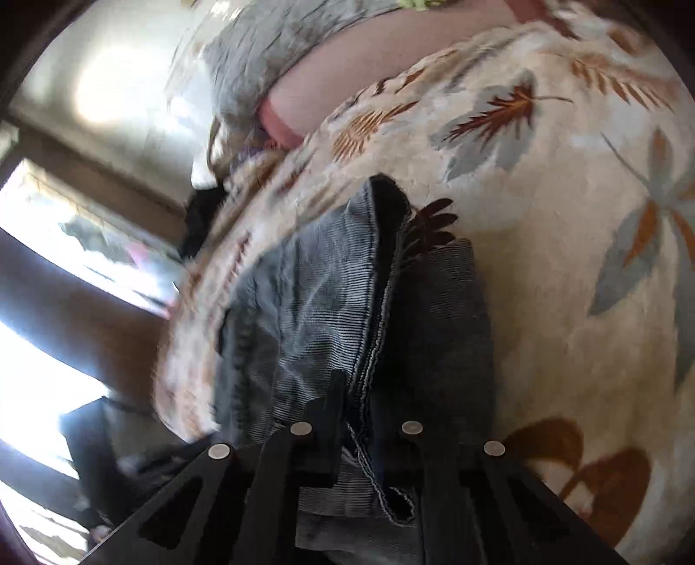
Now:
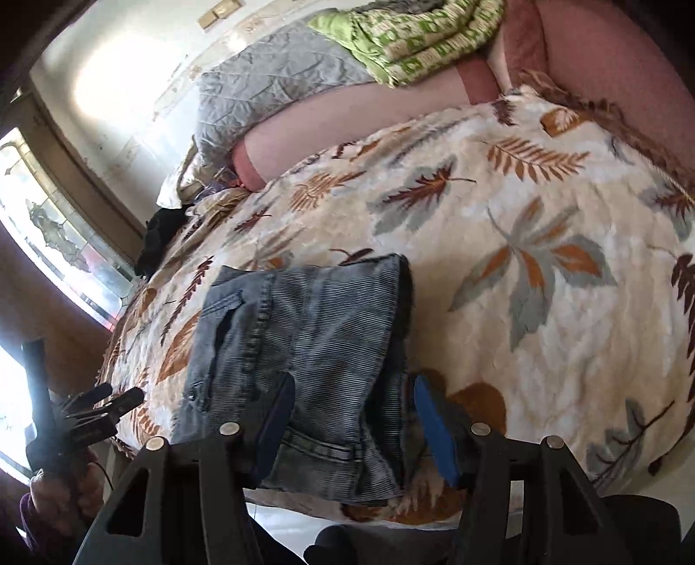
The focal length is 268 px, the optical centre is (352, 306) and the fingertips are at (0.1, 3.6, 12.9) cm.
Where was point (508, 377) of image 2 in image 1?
[663, 437]
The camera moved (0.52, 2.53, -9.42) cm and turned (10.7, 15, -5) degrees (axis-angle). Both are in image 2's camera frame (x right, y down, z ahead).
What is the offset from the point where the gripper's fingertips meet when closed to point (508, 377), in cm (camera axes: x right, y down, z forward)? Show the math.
Same point in image 1: (663, 437)
Lens distortion: too large to triangulate
Estimated depth ≈ 14.9 cm
Right of the camera ≈ 10.2 cm
Down from the camera ≈ 4.6 cm
From the fingertips = (right, down, depth) - fingertips = (10.2, 4.6, 14.9) - (0.1, 3.6, 12.9) = (10.1, 1.0, 2.0) cm
Between the fingers? no
